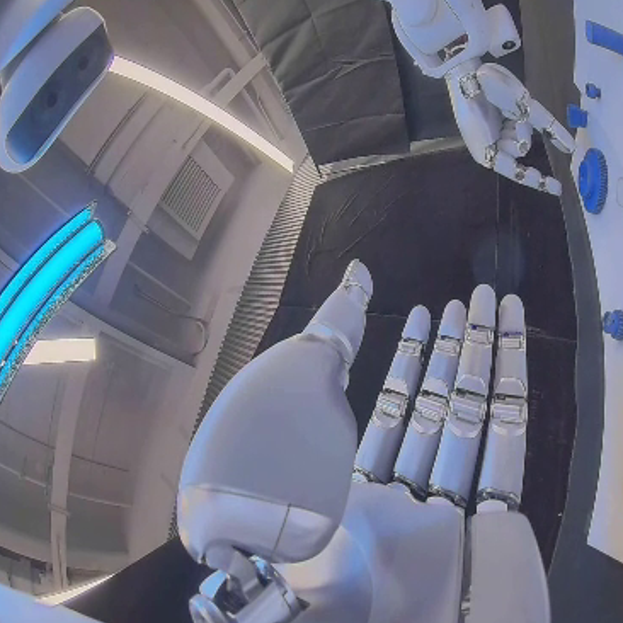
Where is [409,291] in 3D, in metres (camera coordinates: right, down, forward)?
(0.355, -0.064, 0.789)

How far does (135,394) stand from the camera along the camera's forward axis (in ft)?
4.980

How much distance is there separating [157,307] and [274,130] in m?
1.872

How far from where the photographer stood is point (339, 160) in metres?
1.247

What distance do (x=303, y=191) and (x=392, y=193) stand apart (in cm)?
75.3

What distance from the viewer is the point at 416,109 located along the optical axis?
0.917 meters

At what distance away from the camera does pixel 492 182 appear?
27.97 inches

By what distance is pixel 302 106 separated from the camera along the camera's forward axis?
1.106m

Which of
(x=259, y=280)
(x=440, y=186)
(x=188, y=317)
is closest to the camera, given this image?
(x=440, y=186)

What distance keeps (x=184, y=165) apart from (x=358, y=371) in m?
2.027

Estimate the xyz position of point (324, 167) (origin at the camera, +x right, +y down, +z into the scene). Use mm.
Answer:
(70, -789, 1476)

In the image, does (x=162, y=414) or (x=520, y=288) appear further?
(x=162, y=414)

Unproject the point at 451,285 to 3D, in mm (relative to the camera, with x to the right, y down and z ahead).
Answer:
(477, -85, 694)

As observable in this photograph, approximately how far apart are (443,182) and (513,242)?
0.389 metres

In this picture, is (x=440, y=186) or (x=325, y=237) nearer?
(x=440, y=186)

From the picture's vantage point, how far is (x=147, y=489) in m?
1.434

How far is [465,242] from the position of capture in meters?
0.710

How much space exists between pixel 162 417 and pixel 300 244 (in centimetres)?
155.9

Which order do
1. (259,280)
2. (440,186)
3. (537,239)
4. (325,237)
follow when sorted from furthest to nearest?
(259,280), (325,237), (440,186), (537,239)

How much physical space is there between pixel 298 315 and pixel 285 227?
67.2 centimetres

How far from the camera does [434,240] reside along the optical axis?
793mm

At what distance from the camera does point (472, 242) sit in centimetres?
69.3

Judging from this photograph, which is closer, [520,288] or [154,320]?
[520,288]
